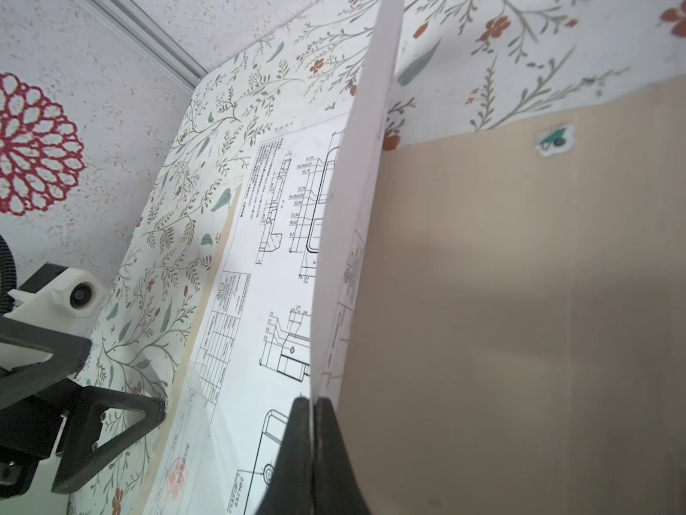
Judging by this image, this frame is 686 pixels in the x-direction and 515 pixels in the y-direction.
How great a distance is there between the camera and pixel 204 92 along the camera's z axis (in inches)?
16.02

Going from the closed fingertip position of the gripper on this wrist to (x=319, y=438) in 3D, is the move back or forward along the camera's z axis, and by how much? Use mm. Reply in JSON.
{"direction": "back", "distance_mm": 21}

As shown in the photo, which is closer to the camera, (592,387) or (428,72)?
(592,387)

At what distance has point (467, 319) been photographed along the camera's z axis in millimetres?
120

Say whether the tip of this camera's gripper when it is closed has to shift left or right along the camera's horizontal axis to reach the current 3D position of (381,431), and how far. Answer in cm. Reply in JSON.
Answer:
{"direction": "right", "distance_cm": 2.7}

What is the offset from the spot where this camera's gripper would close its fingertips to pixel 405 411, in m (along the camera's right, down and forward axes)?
(0.036, 0.010, 0.027)

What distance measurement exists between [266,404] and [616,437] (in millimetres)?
144

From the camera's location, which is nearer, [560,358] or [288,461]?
[288,461]

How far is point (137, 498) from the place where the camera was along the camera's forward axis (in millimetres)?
201

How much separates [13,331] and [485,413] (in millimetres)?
230

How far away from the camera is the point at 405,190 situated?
0.156m

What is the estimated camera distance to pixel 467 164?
0.142 meters

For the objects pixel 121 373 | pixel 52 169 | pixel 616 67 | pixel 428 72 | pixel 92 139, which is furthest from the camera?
pixel 92 139

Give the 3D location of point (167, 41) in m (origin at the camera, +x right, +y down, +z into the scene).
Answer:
(-0.288, -0.331, 0.434)

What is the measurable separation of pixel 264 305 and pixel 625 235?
6.79 inches

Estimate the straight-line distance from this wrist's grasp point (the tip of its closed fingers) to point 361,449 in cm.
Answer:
4.7

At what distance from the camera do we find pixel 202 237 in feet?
0.890

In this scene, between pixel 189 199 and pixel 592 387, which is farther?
pixel 189 199

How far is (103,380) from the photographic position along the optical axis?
0.296 metres

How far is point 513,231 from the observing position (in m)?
0.121

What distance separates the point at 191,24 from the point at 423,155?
45.9 cm

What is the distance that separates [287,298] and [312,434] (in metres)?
0.109

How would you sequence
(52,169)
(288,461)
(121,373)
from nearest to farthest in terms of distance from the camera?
1. (288,461)
2. (121,373)
3. (52,169)

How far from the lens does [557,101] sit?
131mm

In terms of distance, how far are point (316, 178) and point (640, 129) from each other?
6.02 inches

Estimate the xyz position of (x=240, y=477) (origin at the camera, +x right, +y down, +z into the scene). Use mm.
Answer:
(-58, 114, 157)

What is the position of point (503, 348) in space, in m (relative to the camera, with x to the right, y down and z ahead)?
(0.057, 0.031, 0.112)
